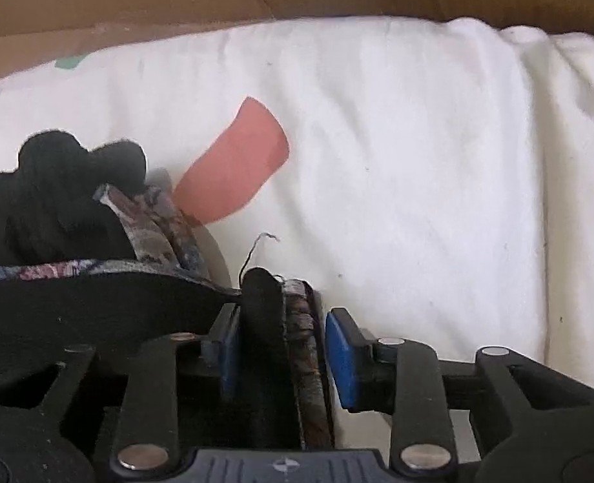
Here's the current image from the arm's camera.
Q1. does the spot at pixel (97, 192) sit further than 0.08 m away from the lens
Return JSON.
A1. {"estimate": true}

